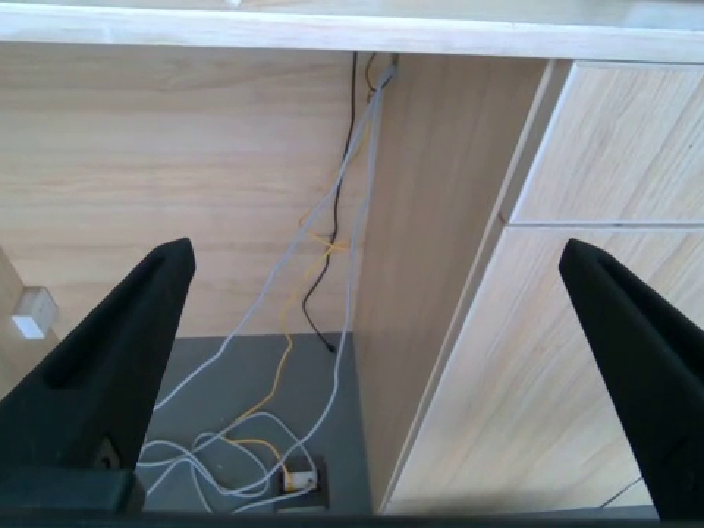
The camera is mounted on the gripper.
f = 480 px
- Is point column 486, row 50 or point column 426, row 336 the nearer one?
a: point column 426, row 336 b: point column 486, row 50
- b
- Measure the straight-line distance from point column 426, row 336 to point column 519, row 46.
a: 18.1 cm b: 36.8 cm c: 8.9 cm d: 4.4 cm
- b
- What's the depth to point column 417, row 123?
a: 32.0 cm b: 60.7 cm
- b
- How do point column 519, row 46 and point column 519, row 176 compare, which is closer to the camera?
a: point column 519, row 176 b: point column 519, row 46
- b
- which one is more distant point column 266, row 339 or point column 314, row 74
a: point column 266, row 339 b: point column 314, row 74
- a
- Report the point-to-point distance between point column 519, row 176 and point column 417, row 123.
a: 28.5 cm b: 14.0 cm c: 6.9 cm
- a
